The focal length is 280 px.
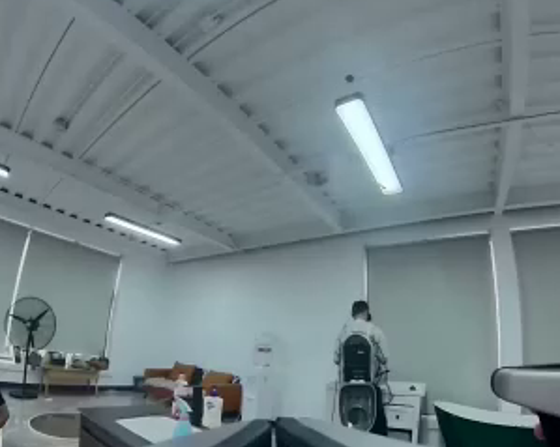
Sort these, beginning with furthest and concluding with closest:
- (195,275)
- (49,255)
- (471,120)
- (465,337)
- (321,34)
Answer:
(195,275) → (49,255) → (465,337) → (471,120) → (321,34)

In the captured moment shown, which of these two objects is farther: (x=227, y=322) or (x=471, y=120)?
(x=227, y=322)

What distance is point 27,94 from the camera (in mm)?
1809

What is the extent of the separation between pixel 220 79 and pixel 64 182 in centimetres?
268.7

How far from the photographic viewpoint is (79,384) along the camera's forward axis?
3.348 metres

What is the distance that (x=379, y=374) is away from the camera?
209.2 cm

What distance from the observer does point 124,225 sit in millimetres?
3297

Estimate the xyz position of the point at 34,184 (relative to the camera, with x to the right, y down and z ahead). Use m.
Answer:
(-3.295, -0.664, 3.127)

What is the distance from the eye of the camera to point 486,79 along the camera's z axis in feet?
5.311

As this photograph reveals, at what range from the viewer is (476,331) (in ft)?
8.652

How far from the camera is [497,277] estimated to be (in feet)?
8.821

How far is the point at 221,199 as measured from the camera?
11.466 feet

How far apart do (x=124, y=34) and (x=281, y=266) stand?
3378 millimetres

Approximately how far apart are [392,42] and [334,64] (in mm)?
380

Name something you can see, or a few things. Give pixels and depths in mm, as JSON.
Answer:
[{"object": "bottle", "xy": [182, 423], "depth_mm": 733}]

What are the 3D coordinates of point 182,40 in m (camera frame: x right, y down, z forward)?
(-0.581, -1.160, 1.598)

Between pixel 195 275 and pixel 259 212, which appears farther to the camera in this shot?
pixel 195 275

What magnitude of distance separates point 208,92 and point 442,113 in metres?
1.686
